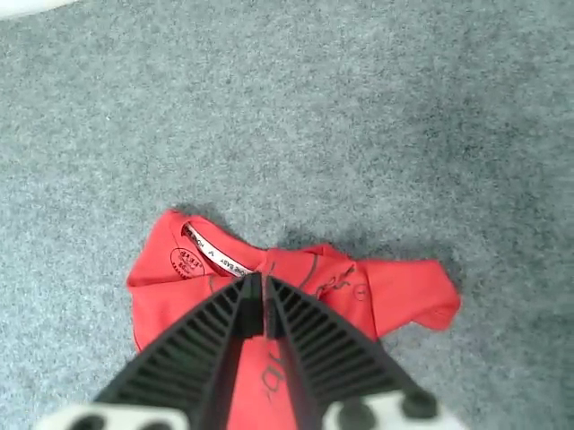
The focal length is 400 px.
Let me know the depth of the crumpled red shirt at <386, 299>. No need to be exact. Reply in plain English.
Looks like 26 cm.
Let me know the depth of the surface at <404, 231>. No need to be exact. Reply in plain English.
Looks like 29 cm.
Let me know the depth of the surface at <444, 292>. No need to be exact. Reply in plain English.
Looks like 25 cm.
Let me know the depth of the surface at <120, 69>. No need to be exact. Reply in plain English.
Looks like 37 cm.
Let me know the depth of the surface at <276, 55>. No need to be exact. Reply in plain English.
Looks like 33 cm.
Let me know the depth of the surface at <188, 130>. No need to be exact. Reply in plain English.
Looks like 35 cm.
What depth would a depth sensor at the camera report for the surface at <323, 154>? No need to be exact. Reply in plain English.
Approximately 31 cm.
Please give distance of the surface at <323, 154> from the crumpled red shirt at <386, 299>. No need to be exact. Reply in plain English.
approx 12 cm
